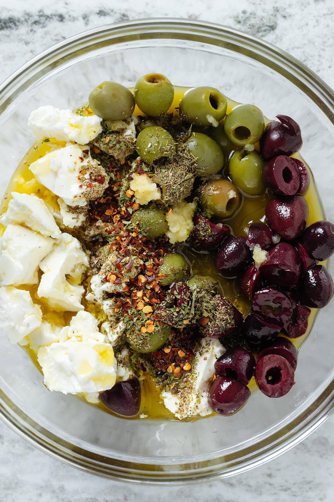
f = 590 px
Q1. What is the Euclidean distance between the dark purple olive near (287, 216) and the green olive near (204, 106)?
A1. 6.7 cm

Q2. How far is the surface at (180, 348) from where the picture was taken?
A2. 30.3 cm

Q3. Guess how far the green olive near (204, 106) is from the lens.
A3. 28.4 cm

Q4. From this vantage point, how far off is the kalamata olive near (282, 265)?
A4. 27.9 cm

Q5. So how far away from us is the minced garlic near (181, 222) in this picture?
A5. 29.4 cm

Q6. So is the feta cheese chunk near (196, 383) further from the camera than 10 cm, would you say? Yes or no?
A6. Yes

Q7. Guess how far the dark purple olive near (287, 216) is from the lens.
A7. 28.4 cm

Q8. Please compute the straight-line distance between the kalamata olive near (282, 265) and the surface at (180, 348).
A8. 6.9 cm

